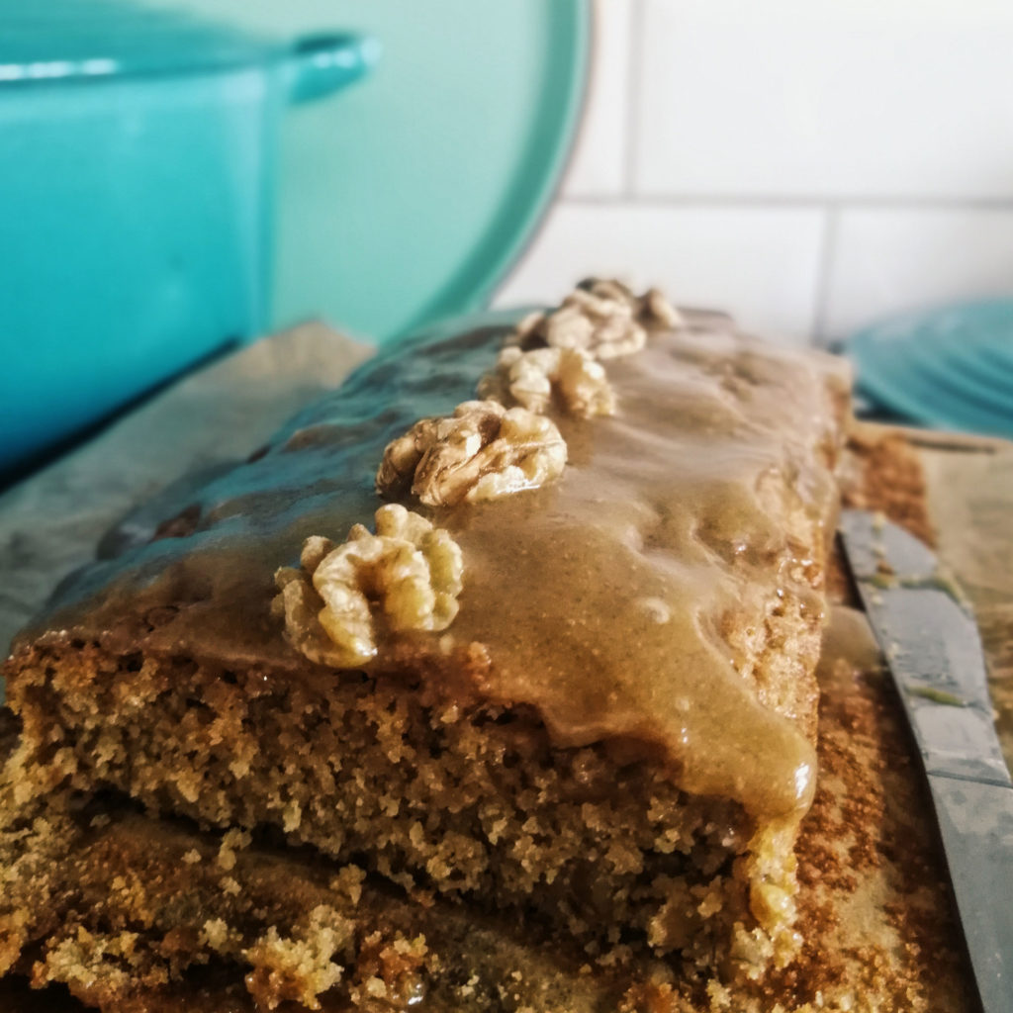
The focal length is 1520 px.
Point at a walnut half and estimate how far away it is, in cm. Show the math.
Position in the image: (473, 455)
Endpoints: (378, 471), (564, 443)
Size in the image = √((564 - 378)² + (471 - 443)²) = 188 px
True size ≈ 2.9 cm
Depth = focal length × true size / size in the image = 1520 × 2.9 / 188 = 23.4 cm
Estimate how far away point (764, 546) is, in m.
0.234
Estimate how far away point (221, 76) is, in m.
0.299
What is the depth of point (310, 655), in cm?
21.6
